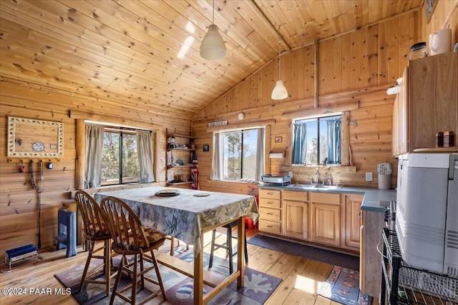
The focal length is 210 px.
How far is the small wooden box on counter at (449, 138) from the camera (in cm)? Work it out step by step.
Opposite edges: (449, 130), (449, 146)
Real span ≈ 9.9 cm
Span in pixels = 146 - 130 = 16 px
Depth = focal length × real span / span in pixels = 210 × 9.9 / 16 = 129.9 cm
